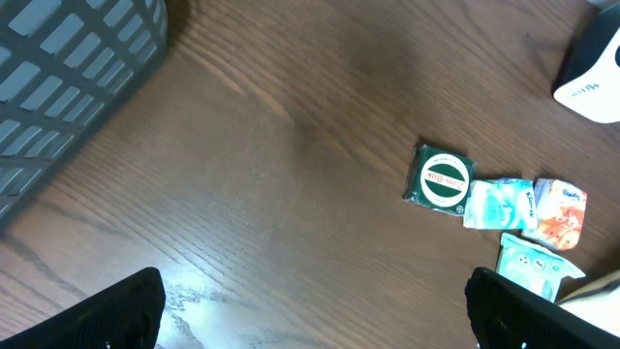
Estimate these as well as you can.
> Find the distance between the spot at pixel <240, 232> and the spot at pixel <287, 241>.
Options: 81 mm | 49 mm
49 mm
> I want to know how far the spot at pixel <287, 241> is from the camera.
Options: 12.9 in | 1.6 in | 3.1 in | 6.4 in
12.9 in
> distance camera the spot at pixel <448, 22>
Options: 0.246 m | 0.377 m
0.377 m
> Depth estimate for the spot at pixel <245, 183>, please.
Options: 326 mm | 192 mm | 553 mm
326 mm
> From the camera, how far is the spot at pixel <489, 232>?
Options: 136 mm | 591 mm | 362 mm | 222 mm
362 mm
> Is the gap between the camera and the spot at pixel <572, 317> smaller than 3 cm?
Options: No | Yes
No
